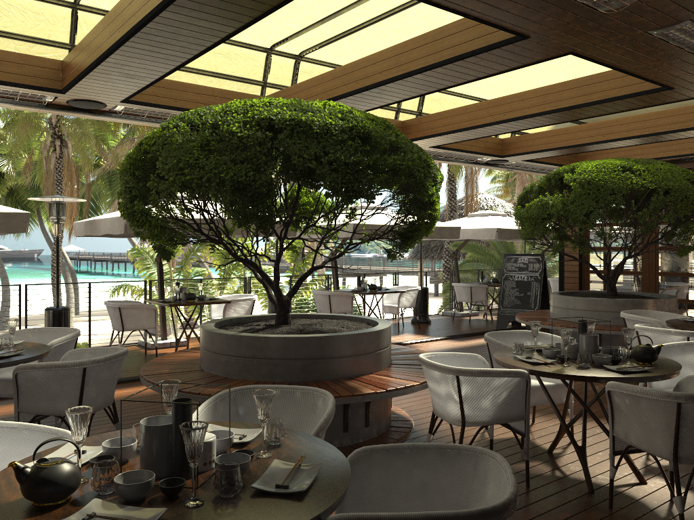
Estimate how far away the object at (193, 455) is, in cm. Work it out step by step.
Edge pixels: (194, 421), (189, 508)
True span ~ 25.2 cm
Span in pixels = sqrt((194 - 189)**2 + (508 - 421)**2) = 87 px
Focal length ~ 600 px
Distance = focal length * true span / span in pixels = 600 * 25.2 / 87 = 173.8 cm
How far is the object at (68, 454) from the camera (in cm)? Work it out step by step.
Edge pixels: (26, 464), (102, 448)
True span ~ 26.5 cm
Span in pixels = sqrt((102 - 26)**2 + (464 - 448)**2) = 78 px
Distance = focal length * true span / span in pixels = 600 * 26.5 / 78 = 203.8 cm
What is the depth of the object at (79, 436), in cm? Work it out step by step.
Edge pixels: (86, 405), (81, 483)
True span ~ 24.9 cm
Span in pixels = sqrt((86 - 81)**2 + (483 - 405)**2) = 78 px
Distance = focal length * true span / span in pixels = 600 * 24.9 / 78 = 191.5 cm
